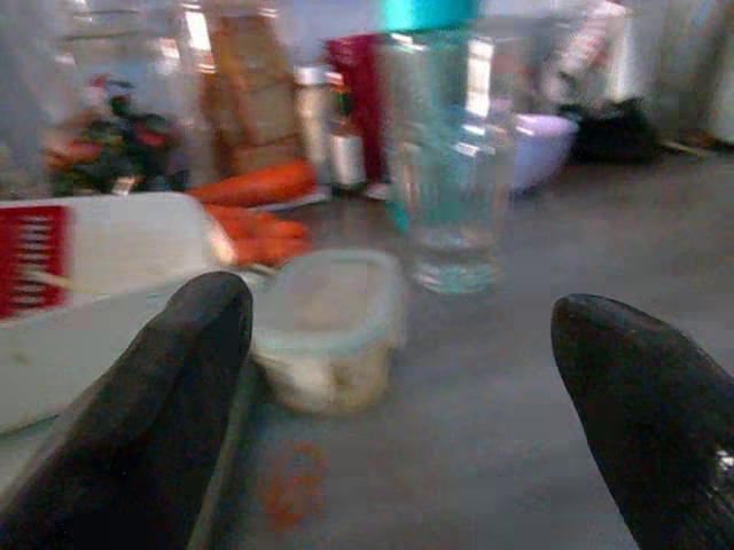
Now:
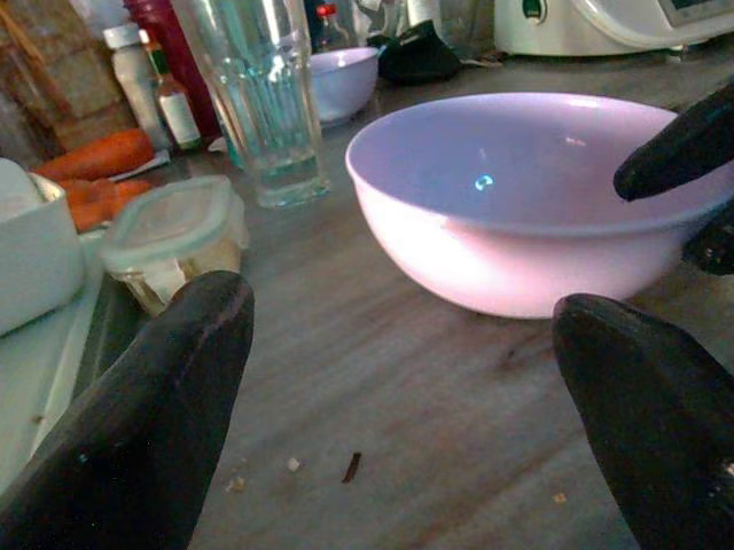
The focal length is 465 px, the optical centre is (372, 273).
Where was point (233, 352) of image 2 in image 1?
on the gripper
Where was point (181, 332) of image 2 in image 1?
on the gripper
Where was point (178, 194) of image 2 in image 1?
[340, 266]
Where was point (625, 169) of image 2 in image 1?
out of view
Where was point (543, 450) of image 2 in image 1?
out of view
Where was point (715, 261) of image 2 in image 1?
out of view
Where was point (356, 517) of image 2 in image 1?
out of view
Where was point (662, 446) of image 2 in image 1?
on the gripper
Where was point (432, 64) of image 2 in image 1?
[630, 144]
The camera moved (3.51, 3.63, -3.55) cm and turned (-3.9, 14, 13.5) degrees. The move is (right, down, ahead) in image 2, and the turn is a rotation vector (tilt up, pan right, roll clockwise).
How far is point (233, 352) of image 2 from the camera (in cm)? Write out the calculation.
In image 1: it moves with the camera, so can't triangulate
Estimated depth: about 8.5 cm
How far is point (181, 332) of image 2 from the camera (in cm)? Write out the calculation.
In image 1: it moves with the camera, so can't triangulate
Estimated depth: about 7.1 cm
